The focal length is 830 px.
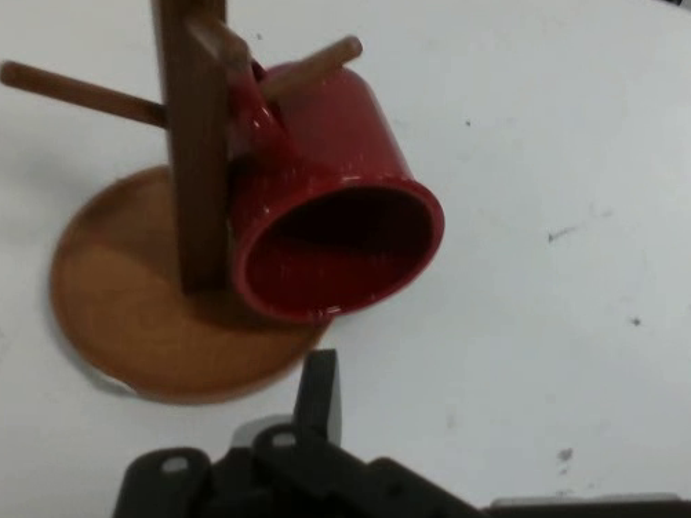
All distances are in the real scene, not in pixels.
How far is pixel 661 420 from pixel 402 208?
0.596ft

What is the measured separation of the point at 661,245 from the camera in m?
0.52

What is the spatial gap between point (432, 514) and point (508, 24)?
56.2 centimetres

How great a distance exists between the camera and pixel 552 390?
0.44 metres

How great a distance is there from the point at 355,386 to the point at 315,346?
3.0 centimetres

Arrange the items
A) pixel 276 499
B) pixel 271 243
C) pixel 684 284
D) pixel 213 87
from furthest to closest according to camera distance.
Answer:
pixel 684 284
pixel 271 243
pixel 213 87
pixel 276 499

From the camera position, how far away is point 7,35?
538 mm

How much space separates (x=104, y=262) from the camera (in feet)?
1.46

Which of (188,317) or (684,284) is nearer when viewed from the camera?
(188,317)

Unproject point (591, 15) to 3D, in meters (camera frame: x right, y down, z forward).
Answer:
(0.189, -0.187, 0.641)

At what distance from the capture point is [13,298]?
1.422 feet

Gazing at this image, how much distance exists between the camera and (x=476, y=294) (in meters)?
0.47

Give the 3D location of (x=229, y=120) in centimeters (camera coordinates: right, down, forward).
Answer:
(-4.7, -5.7, 34.5)

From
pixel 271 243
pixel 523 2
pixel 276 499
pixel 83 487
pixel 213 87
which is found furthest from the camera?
pixel 523 2

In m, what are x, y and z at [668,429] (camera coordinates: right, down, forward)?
(0.172, 0.091, 0.439)

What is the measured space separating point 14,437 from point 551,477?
257 millimetres

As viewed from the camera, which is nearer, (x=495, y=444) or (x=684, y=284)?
(x=495, y=444)

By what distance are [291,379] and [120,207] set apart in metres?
0.14

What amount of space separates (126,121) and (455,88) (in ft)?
0.72

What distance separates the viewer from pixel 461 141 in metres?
0.55

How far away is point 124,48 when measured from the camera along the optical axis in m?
0.55

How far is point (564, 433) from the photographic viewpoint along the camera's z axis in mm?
430

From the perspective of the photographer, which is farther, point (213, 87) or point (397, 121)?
point (397, 121)
